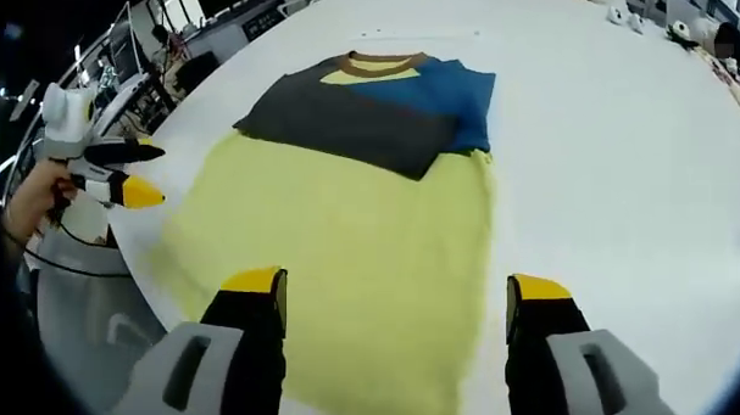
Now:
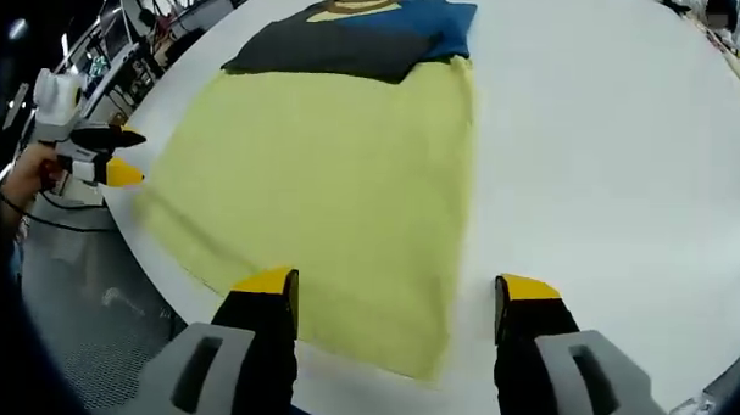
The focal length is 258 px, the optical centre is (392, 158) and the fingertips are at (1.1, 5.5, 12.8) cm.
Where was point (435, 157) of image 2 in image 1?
[454, 270]
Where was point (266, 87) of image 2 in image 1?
[280, 160]
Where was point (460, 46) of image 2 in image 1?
[480, 139]
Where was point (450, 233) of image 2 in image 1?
[465, 333]
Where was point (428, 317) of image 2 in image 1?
[437, 400]
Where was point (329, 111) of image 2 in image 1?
[349, 208]
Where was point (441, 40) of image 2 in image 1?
[462, 127]
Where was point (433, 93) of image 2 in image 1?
[453, 194]
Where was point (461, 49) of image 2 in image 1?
[482, 142]
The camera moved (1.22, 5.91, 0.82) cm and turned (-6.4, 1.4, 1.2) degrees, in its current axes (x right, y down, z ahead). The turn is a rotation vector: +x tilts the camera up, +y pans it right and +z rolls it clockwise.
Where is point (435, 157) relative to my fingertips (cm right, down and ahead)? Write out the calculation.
Match in image 1: (454, 270)
Lens distortion: too large to triangulate
Depth ≈ 16.5 cm
Right of the camera = (x - centre x) · depth / focal length = (435 - 392) · 16.5 / 258 = 2.8 cm
Down from the camera = (y - centre y) · depth / focal length = (157 - 158) · 16.5 / 258 = -0.1 cm
Offset = (right, down, depth) - fingertips = (2.8, -0.1, 16.5) - (1.1, 5.5, 12.8) = (1.7, -5.6, 3.7) cm
Between the fingers? no
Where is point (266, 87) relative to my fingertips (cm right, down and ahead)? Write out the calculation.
Match in image 1: (280, 160)
Lens distortion: too large to triangulate
Depth ≈ 25.7 cm
Right of the camera ≈ -14.2 cm
Down from the camera ≈ -8.1 cm
Offset = (right, down, depth) - fingertips = (-14.2, -8.1, 25.7) - (1.1, 5.5, 12.8) = (-15.3, -13.6, 12.9) cm
Between the fingers? no
